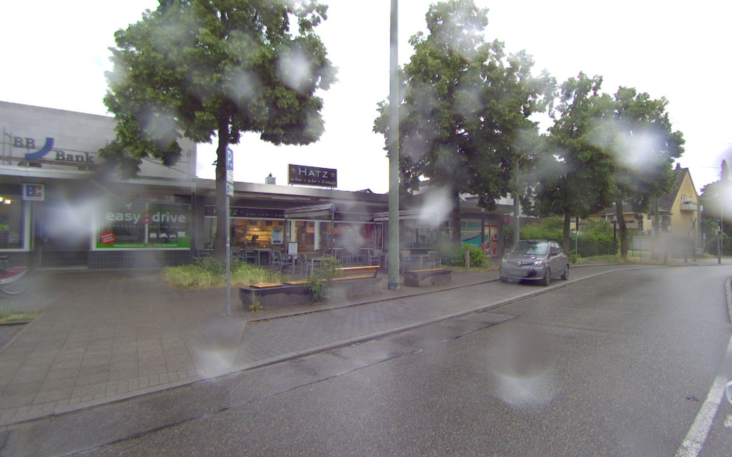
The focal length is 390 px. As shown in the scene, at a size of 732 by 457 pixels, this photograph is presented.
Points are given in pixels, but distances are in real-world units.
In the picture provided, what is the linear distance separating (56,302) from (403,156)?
14124 mm

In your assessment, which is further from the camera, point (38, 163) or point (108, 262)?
point (108, 262)

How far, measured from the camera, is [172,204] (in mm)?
21632

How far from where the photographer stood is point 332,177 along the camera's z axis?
70.1 ft

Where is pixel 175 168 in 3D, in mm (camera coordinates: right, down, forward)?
(-8779, -2648, 17919)

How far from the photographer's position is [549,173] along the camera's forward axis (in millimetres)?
24518

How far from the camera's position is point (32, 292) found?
31.9ft

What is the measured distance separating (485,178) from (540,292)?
928 cm

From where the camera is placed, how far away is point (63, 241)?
1727cm

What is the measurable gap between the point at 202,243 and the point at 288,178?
519 centimetres

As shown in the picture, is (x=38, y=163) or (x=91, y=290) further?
(x=38, y=163)

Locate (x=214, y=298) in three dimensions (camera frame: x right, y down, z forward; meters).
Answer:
(-3.56, 1.58, 9.16)

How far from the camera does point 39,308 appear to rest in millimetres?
7903

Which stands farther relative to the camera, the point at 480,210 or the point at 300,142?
the point at 480,210

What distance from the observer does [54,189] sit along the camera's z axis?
15.9 metres

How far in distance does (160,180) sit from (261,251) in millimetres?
5816

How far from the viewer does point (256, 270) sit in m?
13.1

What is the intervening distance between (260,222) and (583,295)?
20.5m

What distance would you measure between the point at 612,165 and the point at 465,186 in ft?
44.0

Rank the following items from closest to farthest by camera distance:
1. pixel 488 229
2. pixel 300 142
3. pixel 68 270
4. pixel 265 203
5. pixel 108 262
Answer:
pixel 300 142 → pixel 68 270 → pixel 108 262 → pixel 265 203 → pixel 488 229

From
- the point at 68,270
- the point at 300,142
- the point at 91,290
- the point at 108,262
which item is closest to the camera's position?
the point at 91,290

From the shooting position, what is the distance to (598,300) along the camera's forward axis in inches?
377

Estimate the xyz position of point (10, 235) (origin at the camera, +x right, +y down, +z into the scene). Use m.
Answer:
(-13.93, 0.28, 15.30)
